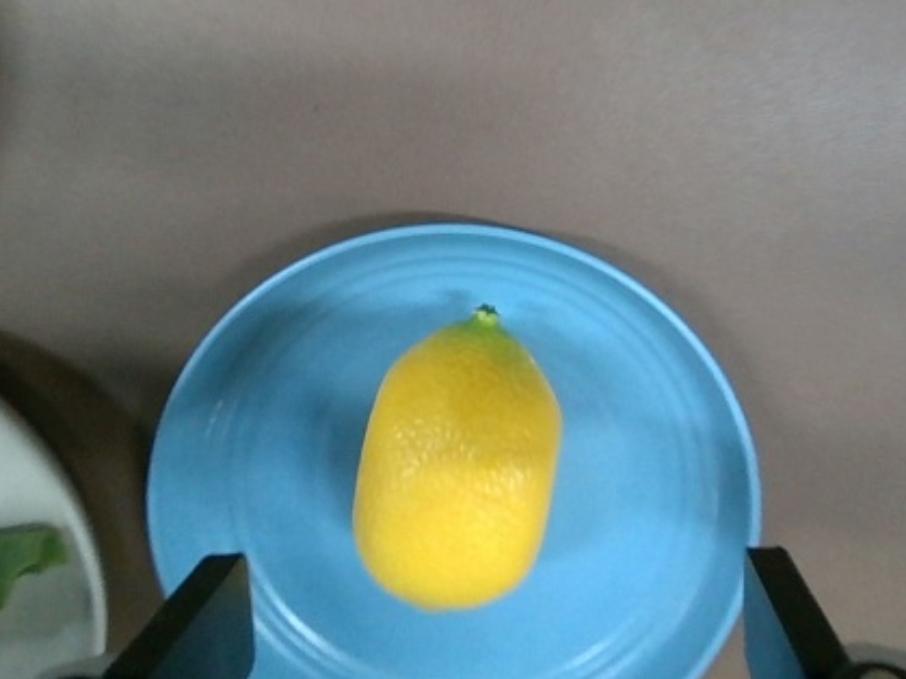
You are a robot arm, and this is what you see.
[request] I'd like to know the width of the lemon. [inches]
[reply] About 2.1 inches across.
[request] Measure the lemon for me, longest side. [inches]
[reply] I'd guess 3.5 inches.
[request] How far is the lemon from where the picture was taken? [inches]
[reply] Depth: 8.9 inches.
